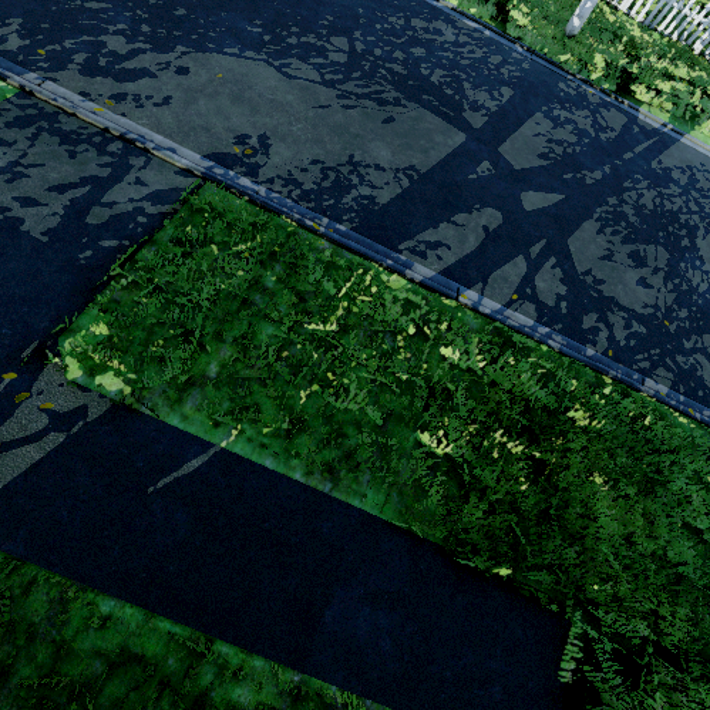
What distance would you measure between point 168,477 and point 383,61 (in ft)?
23.8

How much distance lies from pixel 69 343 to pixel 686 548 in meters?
6.54

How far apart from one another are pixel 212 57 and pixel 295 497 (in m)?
6.15

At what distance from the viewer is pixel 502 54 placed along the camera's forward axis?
8.69 metres

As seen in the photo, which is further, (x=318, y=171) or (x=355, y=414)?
(x=318, y=171)

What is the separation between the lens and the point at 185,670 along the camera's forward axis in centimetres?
342

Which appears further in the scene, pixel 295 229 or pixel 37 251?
pixel 295 229

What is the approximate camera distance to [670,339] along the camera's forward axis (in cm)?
638

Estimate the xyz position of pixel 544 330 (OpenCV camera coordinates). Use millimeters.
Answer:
(2501, -333, 5845)

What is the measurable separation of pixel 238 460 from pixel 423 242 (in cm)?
360

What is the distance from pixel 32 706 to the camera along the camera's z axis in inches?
123

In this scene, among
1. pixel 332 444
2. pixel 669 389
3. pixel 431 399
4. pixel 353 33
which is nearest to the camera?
pixel 332 444

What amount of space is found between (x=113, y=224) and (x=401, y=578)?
4.47 metres

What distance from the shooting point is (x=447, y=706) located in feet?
12.3

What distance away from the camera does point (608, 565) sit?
448cm

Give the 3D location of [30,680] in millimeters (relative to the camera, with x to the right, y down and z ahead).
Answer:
(-2077, 2084, 3185)

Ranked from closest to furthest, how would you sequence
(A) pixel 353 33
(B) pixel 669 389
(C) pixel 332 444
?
(C) pixel 332 444 < (B) pixel 669 389 < (A) pixel 353 33

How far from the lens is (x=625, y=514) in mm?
4822

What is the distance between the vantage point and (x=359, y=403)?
464cm

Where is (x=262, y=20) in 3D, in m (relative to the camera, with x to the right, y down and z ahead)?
(-1.46, -5.35, 7.06)

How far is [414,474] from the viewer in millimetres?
4461

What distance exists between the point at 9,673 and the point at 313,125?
639 centimetres

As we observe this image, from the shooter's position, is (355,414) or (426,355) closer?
(355,414)
